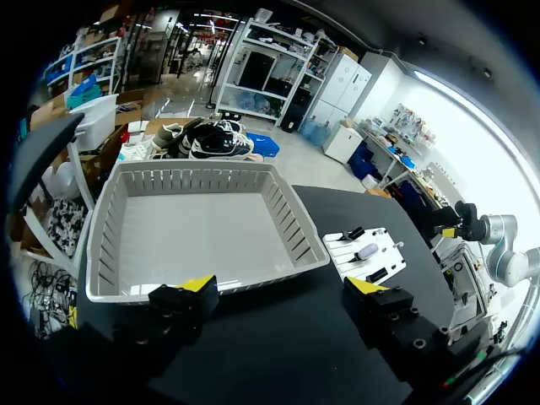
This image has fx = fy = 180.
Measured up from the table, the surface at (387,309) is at 22.3 cm.
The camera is 27.1 cm above the table.
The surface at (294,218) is 5.4 cm above the table.
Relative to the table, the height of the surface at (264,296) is 0.0 cm.
